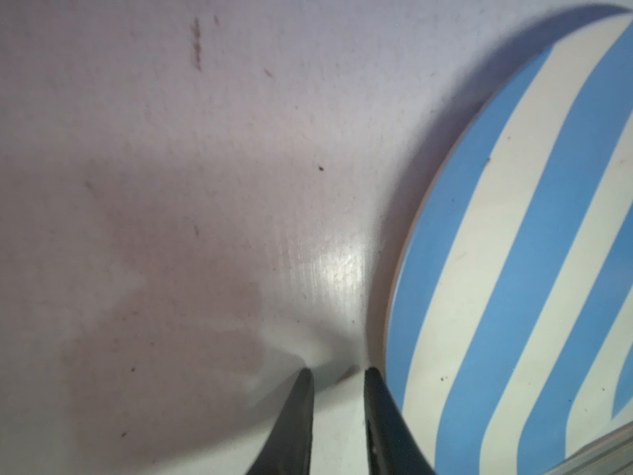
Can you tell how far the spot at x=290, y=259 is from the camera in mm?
84mm

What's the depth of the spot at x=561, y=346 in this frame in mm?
125mm

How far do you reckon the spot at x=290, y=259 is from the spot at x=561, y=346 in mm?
146mm

